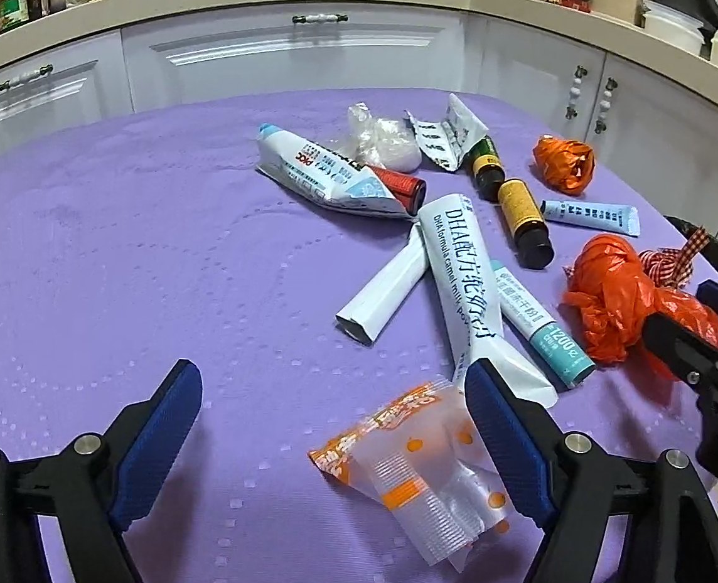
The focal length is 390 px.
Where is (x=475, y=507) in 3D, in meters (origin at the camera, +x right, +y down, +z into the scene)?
(0.035, 0.064, 0.099)

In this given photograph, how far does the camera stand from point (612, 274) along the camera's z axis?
0.161m

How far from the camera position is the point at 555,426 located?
83 millimetres

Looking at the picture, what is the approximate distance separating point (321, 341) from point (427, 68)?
0.902m

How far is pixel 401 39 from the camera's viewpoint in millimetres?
757

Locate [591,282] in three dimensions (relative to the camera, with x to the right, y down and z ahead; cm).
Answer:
(11.8, -0.2, 17.2)

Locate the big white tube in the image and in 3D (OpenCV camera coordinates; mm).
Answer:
(459,285), at (43, -2, 163)

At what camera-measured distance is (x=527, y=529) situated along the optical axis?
11.2 cm

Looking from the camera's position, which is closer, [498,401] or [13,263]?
[498,401]

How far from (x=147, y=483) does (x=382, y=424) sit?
7.4 centimetres

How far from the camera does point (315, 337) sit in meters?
0.172

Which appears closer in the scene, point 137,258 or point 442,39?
point 137,258

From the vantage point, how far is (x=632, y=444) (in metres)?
0.134

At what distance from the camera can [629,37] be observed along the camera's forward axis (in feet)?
1.462

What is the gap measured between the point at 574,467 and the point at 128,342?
180 mm

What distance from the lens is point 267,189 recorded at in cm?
26.2

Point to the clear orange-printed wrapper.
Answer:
(421,480)

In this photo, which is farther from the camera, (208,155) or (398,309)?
(208,155)

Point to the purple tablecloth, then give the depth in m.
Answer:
(82, 267), 0.193 m

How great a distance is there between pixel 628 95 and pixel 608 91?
0.139ft
